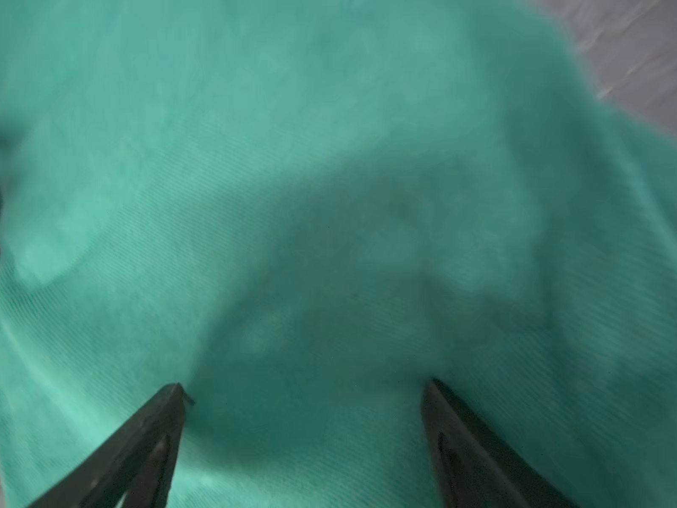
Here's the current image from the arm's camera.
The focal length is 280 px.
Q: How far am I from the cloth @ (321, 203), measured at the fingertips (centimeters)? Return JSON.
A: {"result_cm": 6.6}
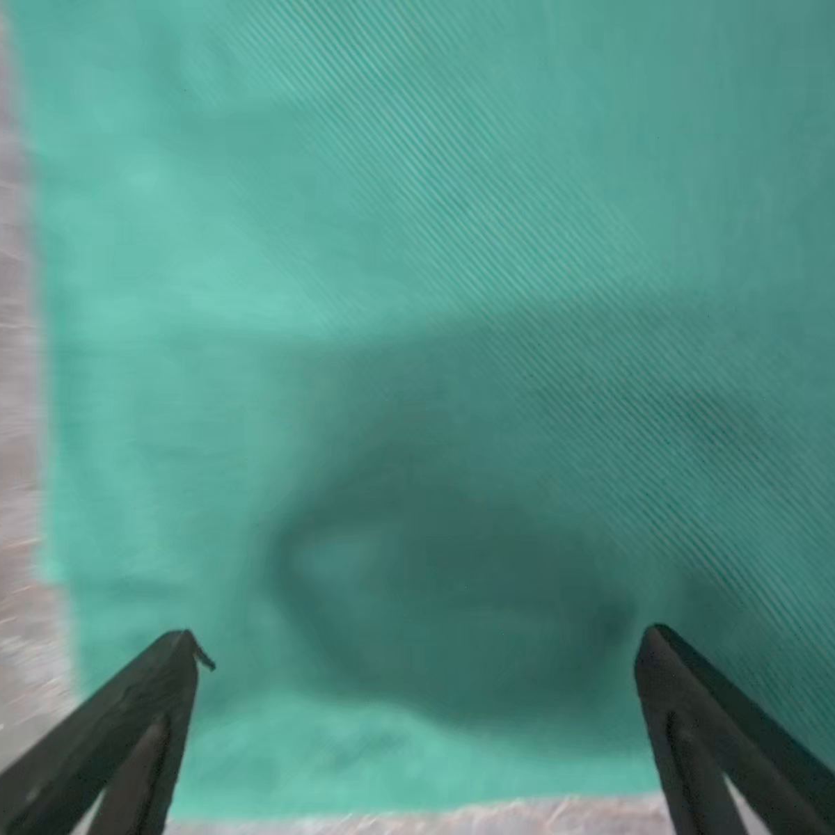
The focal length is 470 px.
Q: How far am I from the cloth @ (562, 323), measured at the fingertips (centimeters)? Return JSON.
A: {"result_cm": 7.5}
